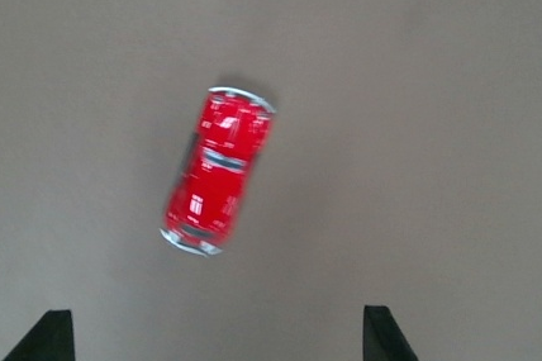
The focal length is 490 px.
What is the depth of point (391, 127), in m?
0.343
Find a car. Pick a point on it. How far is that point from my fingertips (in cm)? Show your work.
Where the fingertips would meet: at (221, 317), depth ≈ 16.4 cm
Car: at (236, 120), depth ≈ 30.8 cm
Forward = object depth − fingertip depth = 30.8 − 16.4 = 14.4 cm
Right of the fingertips ≈ 0.0 cm
Down from the fingertips ≈ -6.9 cm
Total distance = √(forward² + right² + down²) = √(14.4² + 0.0² + (-6.9)²) = 16.0 cm
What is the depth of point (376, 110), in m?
0.339
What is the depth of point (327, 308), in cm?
37.2
